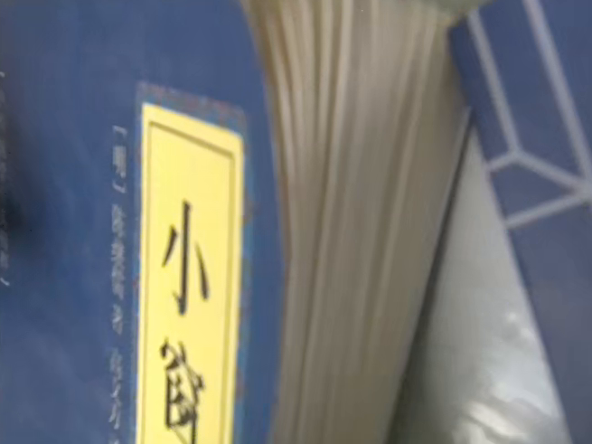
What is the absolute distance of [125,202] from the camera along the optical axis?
0.099 meters

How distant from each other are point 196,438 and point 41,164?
0.213 ft

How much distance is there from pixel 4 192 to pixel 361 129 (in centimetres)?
10.1

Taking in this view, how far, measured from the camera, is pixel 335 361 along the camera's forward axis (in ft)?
0.250

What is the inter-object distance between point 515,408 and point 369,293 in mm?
21

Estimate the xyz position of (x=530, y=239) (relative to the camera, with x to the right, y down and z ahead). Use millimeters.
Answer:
(23, 2, 63)

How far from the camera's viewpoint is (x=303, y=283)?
7.3 centimetres

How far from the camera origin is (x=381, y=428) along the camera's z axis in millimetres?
81

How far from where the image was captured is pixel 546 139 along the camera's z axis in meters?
0.060

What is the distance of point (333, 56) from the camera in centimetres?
6.9

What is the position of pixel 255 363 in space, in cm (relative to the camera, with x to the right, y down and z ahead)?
(-0.6, 1.7, 7.7)

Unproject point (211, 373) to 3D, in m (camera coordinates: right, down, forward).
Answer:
(-0.012, 0.020, 0.085)

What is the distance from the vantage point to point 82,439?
118mm

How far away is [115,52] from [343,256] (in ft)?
0.166

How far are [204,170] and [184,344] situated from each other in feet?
0.082

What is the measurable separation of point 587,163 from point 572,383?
0.020 meters

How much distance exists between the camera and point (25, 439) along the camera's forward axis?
14.3 cm

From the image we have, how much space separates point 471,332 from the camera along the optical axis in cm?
7.7
